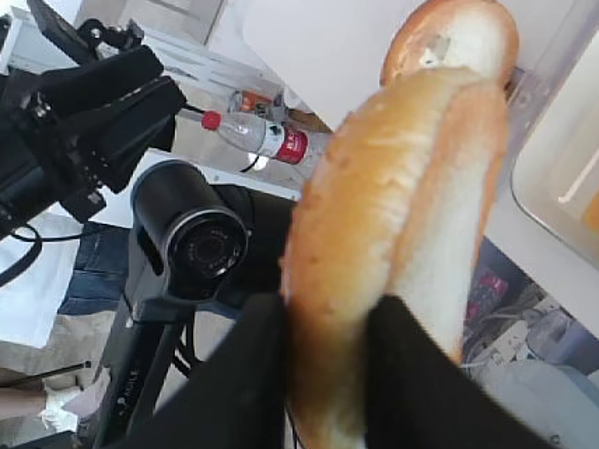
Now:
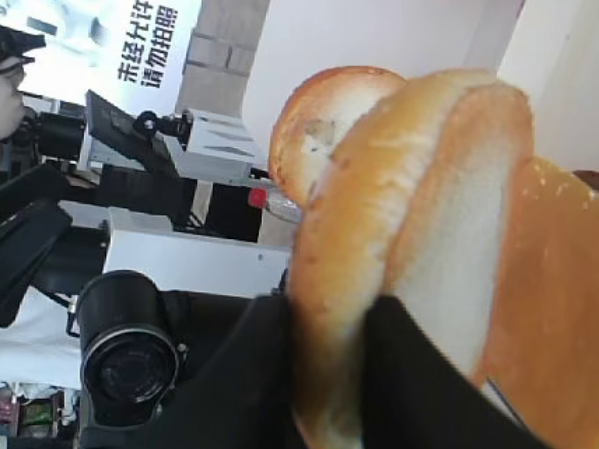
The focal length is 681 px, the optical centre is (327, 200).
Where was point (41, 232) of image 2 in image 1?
[159, 108]
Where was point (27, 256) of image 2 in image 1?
[141, 130]
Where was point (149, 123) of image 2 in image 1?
[95, 32]
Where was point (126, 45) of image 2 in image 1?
out of view
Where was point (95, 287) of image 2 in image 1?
[155, 173]
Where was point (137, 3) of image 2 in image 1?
out of view
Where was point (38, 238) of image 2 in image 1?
[156, 113]
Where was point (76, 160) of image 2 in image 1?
out of view
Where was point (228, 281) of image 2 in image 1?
hidden
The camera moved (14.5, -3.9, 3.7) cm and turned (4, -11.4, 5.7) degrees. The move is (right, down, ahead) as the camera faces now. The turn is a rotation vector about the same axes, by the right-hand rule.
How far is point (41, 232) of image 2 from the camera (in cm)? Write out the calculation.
In image 1: (159, 108)
Lens distortion: small
With the camera's turn undone = (159, 108) rotated by (-4, 11.4, -5.7) degrees = (293, 168)
Disparity in x = 293 − 41 = 252 px
Pixels from centre = 293 − 327 = -34 px
Depth = (focal length × move right − pixels from centre × move ahead) / disparity = (681 × 14.5 − (-34) × 3.7) / 252 = (9874.5 − (-125.8)) / 252 = 10000.3 / 252 = 39.7 cm
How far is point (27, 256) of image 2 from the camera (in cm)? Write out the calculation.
In image 1: (141, 130)
Lens distortion: small
With the camera's turn undone = (141, 130) rotated by (-4, 11.4, -5.7) degrees = (278, 191)
Disparity in x = 278 − 27 = 251 px
Pixels from centre = 278 − 327 = -49 px
Depth = (focal length × move right − pixels from centre × move ahead) / disparity = (681 × 14.5 − (-49) × 3.7) / 251 = (9874.5 − (-181.3)) / 251 = 10055.8 / 251 = 40.1 cm
